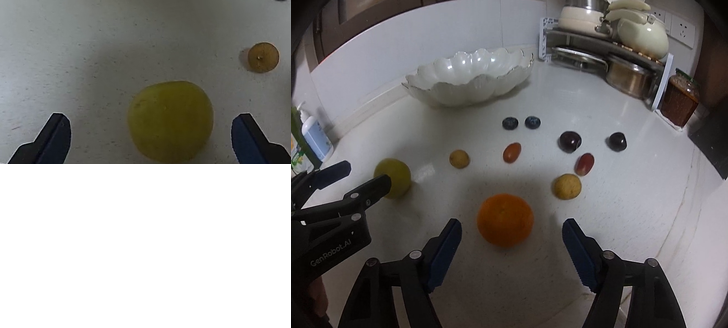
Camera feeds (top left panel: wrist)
### Please check if the yellow-green round fruit near (x=171, y=121)'s width goes beyond 2.3 centimetres.
Yep

### The yellow-green round fruit near (x=171, y=121) is how far from the camera? Report lengths in centimeters. No need to be exact. Number only.
13

